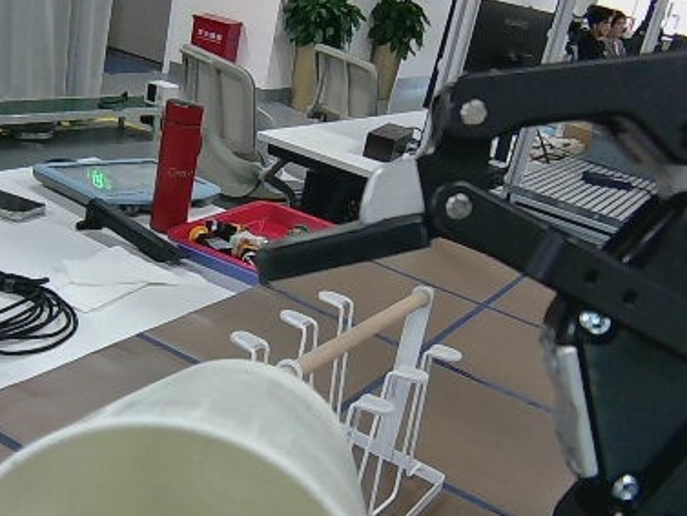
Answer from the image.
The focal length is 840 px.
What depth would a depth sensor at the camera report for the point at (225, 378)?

about 7.7 in

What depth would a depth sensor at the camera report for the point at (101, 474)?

about 7.5 in

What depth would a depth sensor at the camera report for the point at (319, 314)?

about 42.6 in

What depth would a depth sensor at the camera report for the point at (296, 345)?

about 38.7 in

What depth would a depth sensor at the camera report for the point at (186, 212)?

about 56.5 in

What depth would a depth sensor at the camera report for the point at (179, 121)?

about 54.0 in

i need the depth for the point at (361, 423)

about 33.2 in

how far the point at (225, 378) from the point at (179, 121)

about 48.2 in

